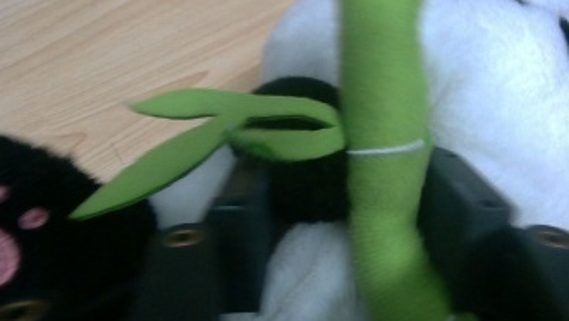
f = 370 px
Input: How far from the camera would you say point (67, 57) is? In cm, please. Digits only.
Output: 22.6
Input: How far does point (458, 167) lie from the point of view of this shot? In cm, please. Digits only.
Output: 7.9
Input: Which one is farther, camera-wise: point (363, 12) or point (535, 175)?
Output: point (535, 175)
Input: How far is point (458, 167) located from point (566, 62)? In cm, please. Digits only.
Output: 4.3
Input: what is distance between point (363, 12) and point (468, 296)
In cm, please. Digits only.
Output: 5.6
Input: Is point (530, 115) less than 20 cm from the camera?
Output: Yes.
